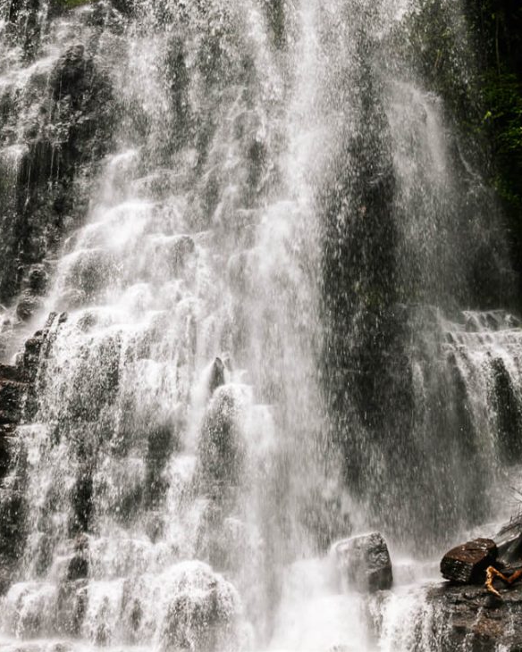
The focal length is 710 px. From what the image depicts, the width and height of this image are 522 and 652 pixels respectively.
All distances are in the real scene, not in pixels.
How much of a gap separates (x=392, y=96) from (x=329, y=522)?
905 cm

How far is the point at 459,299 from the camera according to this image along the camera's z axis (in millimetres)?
13743

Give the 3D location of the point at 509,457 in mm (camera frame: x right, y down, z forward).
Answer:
(3881, 2033, 11746)

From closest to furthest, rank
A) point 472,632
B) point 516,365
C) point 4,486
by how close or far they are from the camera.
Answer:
1. point 472,632
2. point 4,486
3. point 516,365

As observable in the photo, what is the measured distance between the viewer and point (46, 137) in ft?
49.1

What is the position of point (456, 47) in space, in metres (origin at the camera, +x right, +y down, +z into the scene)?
(4.35, -6.23, 15.75)

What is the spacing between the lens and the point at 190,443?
10.6 meters

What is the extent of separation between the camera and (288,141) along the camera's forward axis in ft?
48.3

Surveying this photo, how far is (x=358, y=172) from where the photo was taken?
14112mm

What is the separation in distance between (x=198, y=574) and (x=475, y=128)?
10.9 metres

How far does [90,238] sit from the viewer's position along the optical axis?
14.1 metres

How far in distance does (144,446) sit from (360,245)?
572 centimetres

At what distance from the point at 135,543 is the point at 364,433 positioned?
422 cm

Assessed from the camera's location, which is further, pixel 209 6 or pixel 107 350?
pixel 209 6

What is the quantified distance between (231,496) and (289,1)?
12.0 m

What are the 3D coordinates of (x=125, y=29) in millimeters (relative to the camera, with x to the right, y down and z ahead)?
(-3244, -7113, 16353)

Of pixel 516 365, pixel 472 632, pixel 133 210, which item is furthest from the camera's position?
pixel 133 210

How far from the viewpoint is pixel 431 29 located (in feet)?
52.0

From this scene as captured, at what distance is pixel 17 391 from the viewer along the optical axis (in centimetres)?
1053

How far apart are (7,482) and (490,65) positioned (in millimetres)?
13013

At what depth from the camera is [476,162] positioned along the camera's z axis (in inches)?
585

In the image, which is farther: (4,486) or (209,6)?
(209,6)
